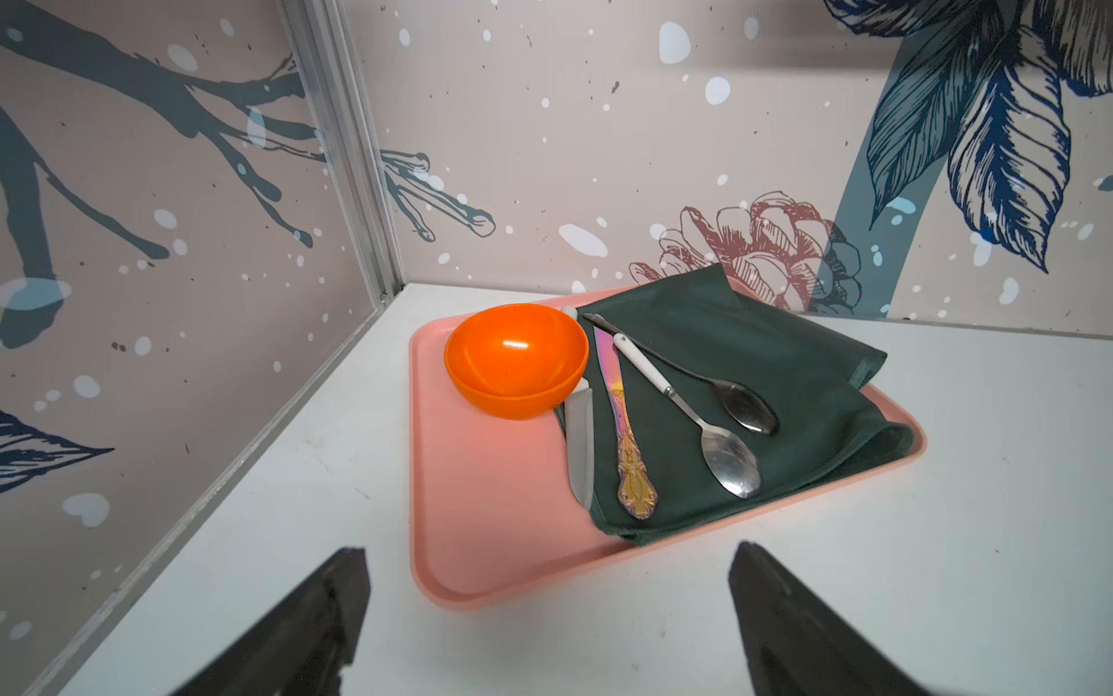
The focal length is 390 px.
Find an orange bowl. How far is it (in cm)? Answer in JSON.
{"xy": [515, 359], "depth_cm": 33.0}
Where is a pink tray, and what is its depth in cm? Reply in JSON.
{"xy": [482, 512], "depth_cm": 26.1}
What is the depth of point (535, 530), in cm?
25.0
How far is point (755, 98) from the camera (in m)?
0.384
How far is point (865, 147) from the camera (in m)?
0.389
